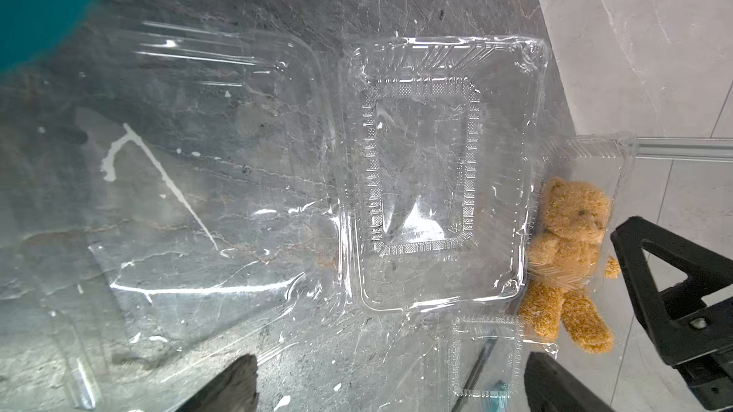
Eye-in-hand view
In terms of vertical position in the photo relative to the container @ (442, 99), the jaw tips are further down.
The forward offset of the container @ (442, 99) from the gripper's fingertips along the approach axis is 9.4 inches.
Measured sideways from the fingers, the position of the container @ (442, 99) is 2.0 inches right.
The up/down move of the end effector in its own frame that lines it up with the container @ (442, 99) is 2.4 inches up.
